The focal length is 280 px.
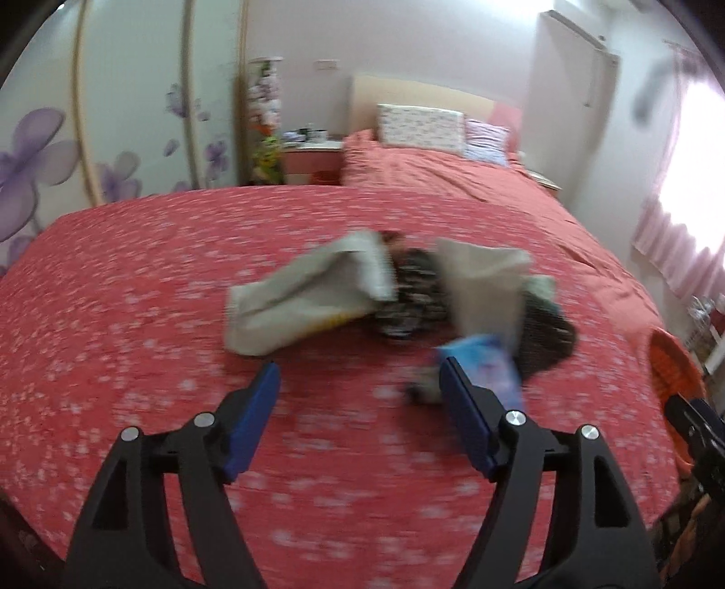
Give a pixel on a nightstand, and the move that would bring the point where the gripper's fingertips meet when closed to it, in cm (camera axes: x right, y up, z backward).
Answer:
(313, 159), offset (-33.1, 97.2, -158.4)

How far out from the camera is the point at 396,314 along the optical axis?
0.205 m

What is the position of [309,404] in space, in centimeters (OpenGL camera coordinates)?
(-3.5, -7.1, -17.2)

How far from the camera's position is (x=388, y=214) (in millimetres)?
386

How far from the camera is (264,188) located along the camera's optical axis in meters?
0.427

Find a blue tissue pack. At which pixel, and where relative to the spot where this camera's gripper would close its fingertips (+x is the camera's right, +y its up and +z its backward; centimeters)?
[490,367], offset (8.0, -0.9, -2.7)

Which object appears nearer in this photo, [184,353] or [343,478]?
[343,478]

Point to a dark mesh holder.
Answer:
(544, 331)

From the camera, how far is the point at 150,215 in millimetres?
350

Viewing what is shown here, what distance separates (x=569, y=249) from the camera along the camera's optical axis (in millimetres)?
950

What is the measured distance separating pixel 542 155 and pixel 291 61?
2362 mm

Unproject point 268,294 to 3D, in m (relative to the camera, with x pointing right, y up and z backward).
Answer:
(-0.064, 0.002, -0.184)

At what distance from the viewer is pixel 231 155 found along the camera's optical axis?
169.0 centimetres

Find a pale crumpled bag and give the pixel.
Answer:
[304,295]

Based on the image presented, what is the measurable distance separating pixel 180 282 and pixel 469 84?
7.944ft

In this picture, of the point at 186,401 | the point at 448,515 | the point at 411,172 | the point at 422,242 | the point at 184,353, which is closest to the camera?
the point at 448,515

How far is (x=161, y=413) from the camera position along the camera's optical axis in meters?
0.145

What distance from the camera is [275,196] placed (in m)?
0.404

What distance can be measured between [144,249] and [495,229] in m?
0.512

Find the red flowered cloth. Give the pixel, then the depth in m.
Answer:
(136,317), 0.201 m

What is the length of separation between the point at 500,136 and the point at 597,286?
5.407 ft

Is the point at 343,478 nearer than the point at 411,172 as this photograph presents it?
Yes
